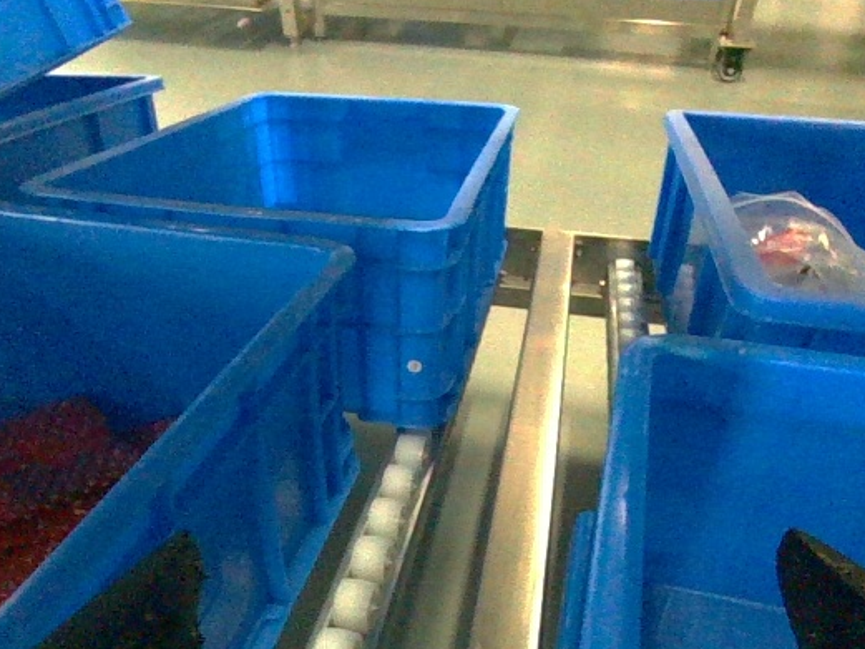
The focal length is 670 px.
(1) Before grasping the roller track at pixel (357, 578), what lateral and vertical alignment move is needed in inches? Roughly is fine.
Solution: Needs 2 inches to the left and 9 inches down to point at the roller track at pixel (357, 578).
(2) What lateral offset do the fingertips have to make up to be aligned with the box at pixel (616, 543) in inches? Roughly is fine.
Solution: Roughly 2 inches to the right for the box at pixel (616, 543).
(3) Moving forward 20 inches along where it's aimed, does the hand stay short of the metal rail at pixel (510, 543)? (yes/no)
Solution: no
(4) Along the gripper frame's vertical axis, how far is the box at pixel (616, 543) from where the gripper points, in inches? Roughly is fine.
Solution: The up/down offset of the box at pixel (616, 543) from the tool axis, in the end effector's frame, is 3 inches down.
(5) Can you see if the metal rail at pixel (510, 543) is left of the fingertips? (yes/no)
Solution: no
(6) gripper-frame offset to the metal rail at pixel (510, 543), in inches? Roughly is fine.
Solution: The fingertips will meet the metal rail at pixel (510, 543) after a gripper-frame move of 2 inches to the right, 8 inches down and 9 inches forward.
